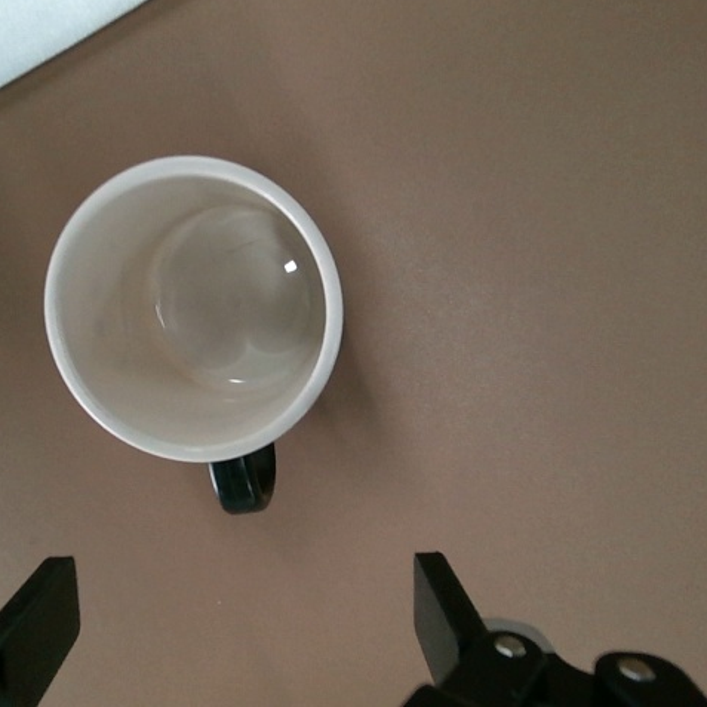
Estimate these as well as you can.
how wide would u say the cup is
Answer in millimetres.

approximately 97 mm

